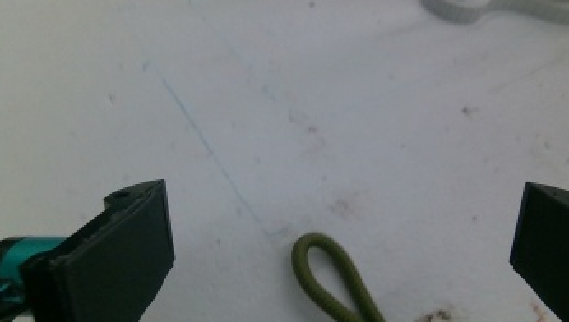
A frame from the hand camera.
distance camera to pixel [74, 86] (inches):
8.9
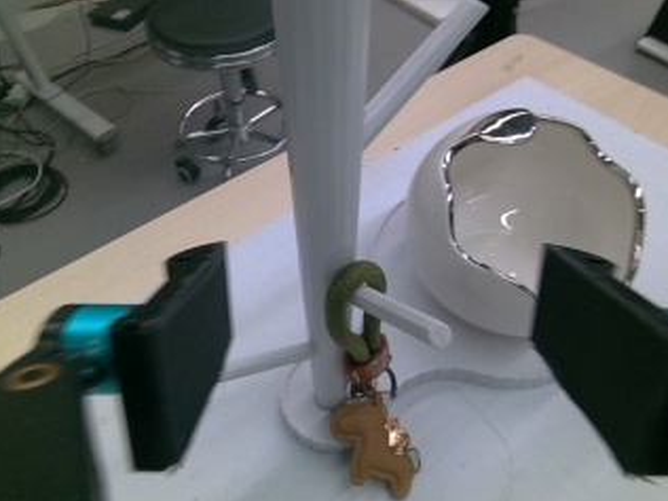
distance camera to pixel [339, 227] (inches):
5.4
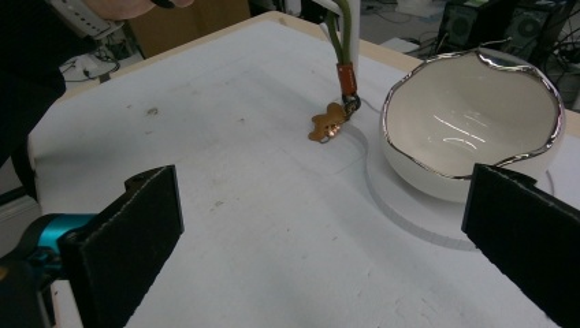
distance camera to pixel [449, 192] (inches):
9.0
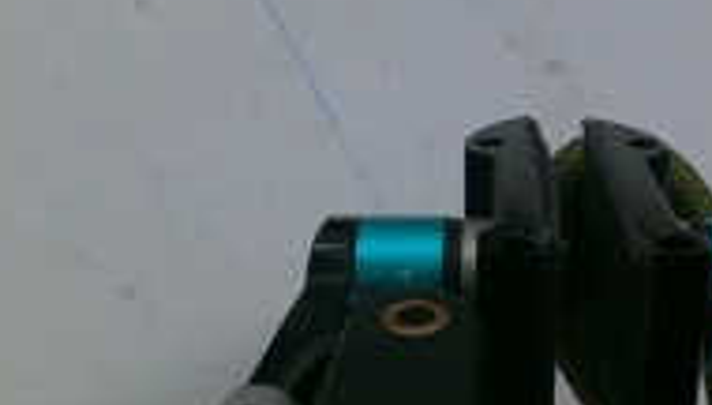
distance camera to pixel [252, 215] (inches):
8.2
